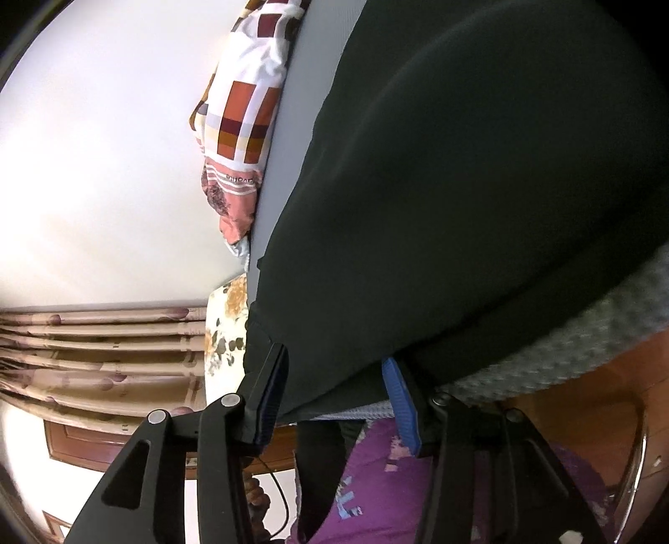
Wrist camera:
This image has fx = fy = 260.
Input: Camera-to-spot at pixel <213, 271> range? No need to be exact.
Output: 45 in
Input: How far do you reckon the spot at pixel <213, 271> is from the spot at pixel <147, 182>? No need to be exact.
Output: 23 in
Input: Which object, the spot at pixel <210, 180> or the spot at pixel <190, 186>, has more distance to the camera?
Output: The spot at pixel <190, 186>
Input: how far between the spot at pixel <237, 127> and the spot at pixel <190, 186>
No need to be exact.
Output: 16 in
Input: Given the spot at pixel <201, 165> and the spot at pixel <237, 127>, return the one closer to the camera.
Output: The spot at pixel <237, 127>
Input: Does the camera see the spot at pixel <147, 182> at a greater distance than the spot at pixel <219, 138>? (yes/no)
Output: Yes
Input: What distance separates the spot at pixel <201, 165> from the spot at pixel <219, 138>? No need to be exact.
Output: 11 in
